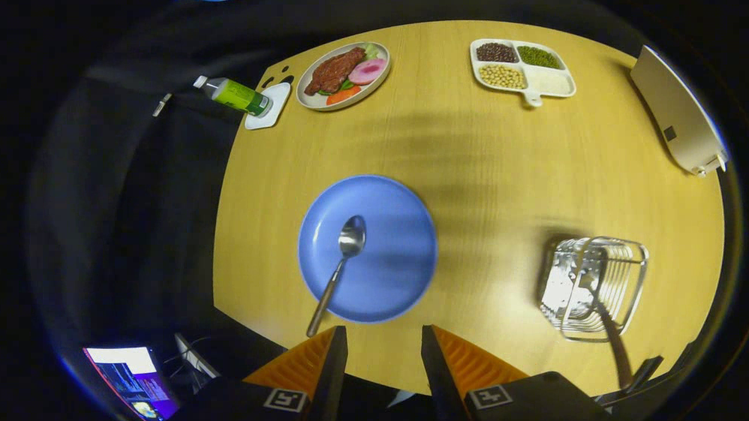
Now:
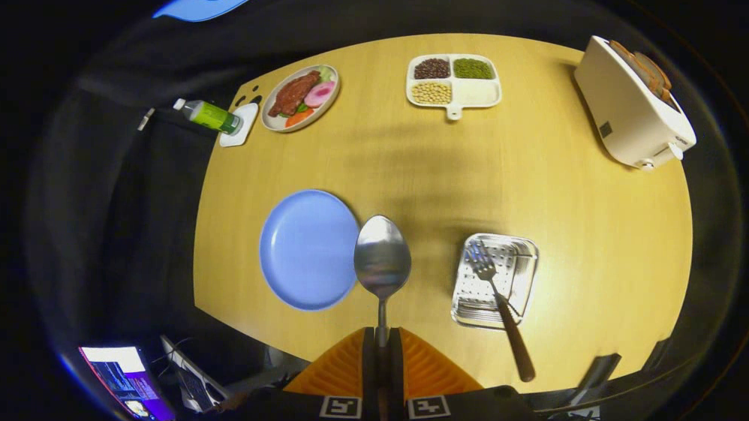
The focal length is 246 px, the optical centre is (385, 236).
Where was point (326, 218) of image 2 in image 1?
[388, 208]
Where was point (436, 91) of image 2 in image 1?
[507, 74]
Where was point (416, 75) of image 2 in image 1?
[480, 57]
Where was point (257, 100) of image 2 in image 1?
[289, 80]
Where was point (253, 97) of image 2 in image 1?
[283, 77]
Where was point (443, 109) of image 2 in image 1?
[519, 95]
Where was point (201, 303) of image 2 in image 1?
[221, 304]
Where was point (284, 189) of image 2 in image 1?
[327, 175]
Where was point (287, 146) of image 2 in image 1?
[329, 127]
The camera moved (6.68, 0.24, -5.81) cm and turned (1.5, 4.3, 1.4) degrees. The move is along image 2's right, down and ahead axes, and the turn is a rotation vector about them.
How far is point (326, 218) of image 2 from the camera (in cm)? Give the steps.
Same point in image 1: (388, 208)
Lens distortion: small
With the camera's turn undone = (388, 208) rotated by (-1.5, -4.3, -1.4) degrees = (369, 215)
Parallax in x = 369 - 326 = 43 px
Pixels from centre = 369 - 385 = -16 px
Depth = (focal length * move right - pixels from centre * move ahead) / parallax = (246 * 6.68 - (-16) * (-5.81)) / 43 = (1643.28 - 92.96) / 43 = 1550.32 / 43 = 36.1 cm
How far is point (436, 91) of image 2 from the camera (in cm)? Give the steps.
Same point in image 1: (507, 74)
Lens distortion: too large to triangulate
Estimated depth: about 32.1 cm
